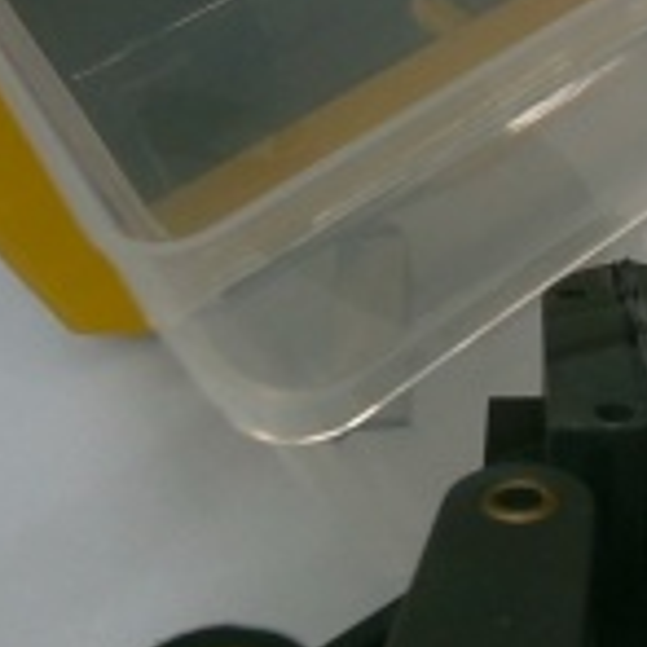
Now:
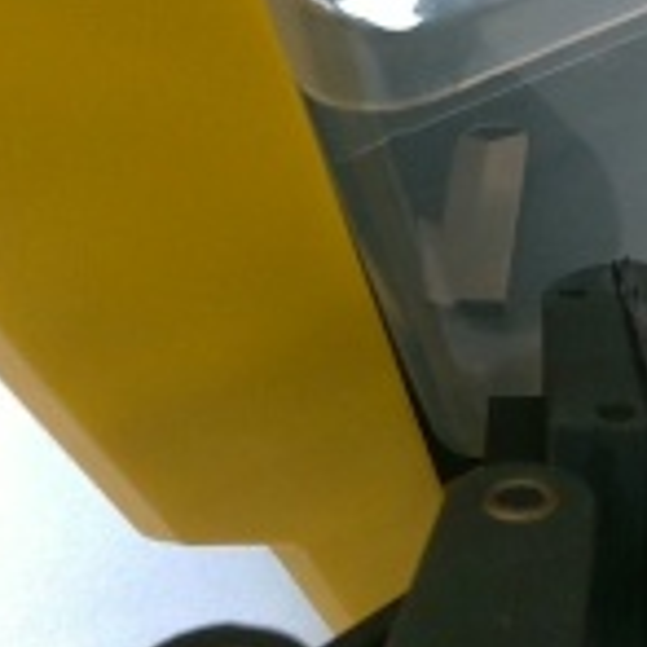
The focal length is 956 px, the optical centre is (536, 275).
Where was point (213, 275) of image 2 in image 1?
out of view
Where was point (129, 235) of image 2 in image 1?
out of view
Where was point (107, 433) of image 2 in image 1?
out of view
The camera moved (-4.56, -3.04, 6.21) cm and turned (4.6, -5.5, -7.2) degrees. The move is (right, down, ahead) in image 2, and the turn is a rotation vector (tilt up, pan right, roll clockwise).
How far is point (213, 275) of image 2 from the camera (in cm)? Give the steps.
Match in image 1: out of view, so can't triangulate
Depth ≈ 6.2 cm
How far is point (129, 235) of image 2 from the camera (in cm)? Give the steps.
Match in image 1: out of view, so can't triangulate
Depth ≈ 5.7 cm
